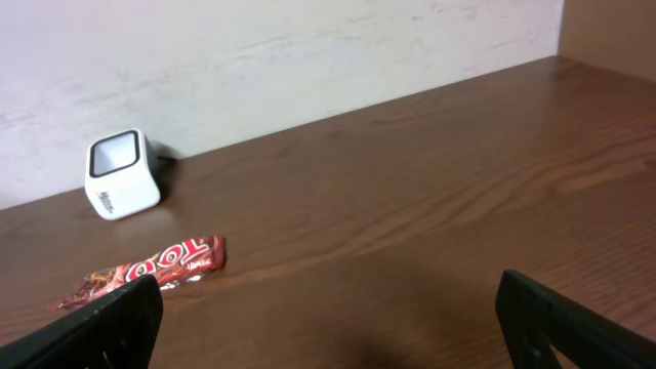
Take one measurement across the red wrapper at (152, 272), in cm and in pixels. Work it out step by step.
Real size ≈ 19.4 cm
Endpoints: (55, 305), (224, 249)
Apparent size = √((224 − 55)² + (305 − 249)²) = 178 px
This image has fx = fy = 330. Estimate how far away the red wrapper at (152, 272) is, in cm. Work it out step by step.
Depth = focal length × real size / apparent size = 330 × 19.4 / 178 = 36.0 cm
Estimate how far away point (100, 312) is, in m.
0.071
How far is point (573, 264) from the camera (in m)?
0.257
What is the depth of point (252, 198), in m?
0.443
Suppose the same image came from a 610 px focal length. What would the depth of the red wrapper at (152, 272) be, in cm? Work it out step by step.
Depth = focal length × real size / apparent size = 610 × 19.4 / 178 = 66.5 cm
